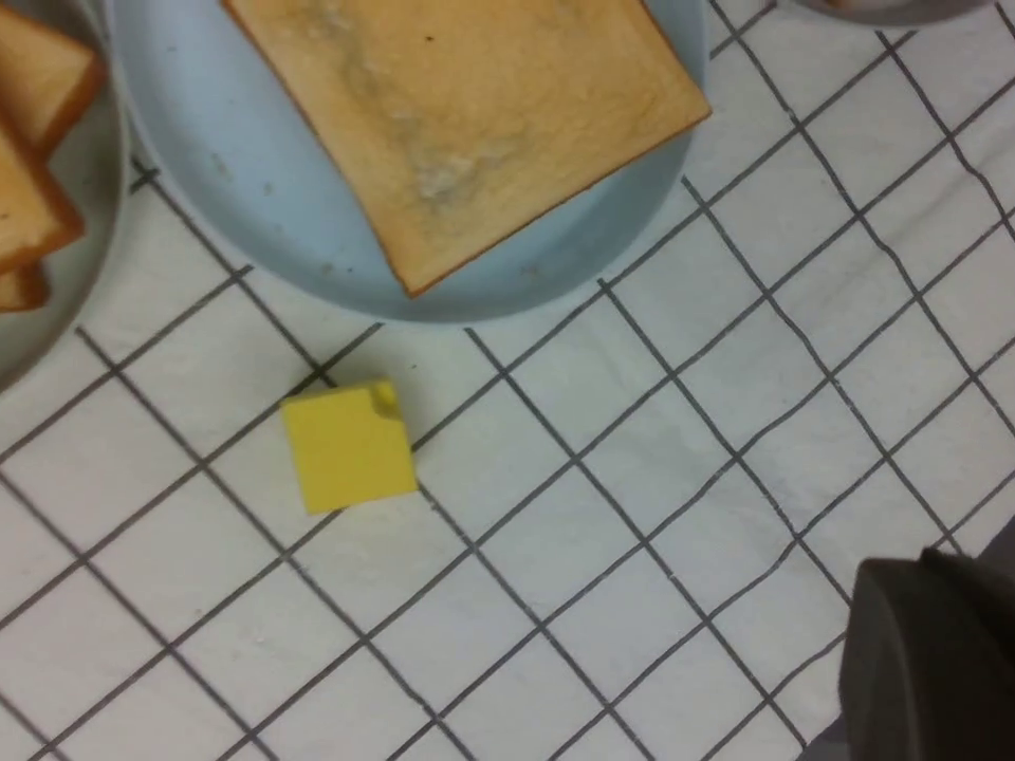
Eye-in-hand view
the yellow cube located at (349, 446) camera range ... 0.294 m.
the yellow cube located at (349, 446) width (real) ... 0.035 m.
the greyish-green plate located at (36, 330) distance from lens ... 0.299 m.
